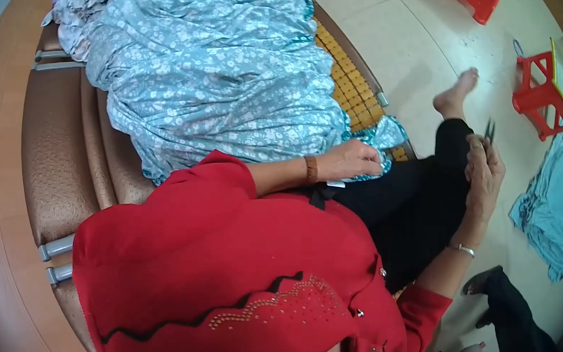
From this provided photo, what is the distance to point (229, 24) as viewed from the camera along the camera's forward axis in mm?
274

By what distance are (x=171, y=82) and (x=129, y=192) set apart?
0.292 m

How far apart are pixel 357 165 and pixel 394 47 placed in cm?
71.6

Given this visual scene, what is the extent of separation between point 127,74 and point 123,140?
0.915 feet

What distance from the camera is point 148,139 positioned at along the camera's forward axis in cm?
29.6

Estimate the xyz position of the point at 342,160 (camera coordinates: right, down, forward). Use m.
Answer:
(0.088, -0.023, 0.309)

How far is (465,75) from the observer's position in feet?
1.325

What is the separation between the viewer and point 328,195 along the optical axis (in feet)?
1.147

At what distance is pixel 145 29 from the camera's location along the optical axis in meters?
0.222

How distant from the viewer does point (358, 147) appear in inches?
12.50

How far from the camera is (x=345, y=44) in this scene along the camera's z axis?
45.8cm

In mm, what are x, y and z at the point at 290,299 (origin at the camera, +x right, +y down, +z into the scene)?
(6, 77, 121)

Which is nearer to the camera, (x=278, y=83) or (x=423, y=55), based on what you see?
(x=278, y=83)

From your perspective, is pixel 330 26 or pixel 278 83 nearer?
pixel 278 83

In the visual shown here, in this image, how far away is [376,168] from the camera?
1.072ft

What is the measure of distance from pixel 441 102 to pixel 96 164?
35.48 inches

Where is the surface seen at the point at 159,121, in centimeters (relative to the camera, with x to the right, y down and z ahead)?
(-18.9, -8.3, 29.4)

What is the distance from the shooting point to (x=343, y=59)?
0.456m

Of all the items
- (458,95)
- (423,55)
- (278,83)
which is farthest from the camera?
(423,55)

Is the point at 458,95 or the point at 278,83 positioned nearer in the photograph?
the point at 278,83

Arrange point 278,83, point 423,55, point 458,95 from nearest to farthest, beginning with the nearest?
point 278,83 → point 458,95 → point 423,55

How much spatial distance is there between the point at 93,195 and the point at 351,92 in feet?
2.075

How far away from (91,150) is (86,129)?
58 millimetres
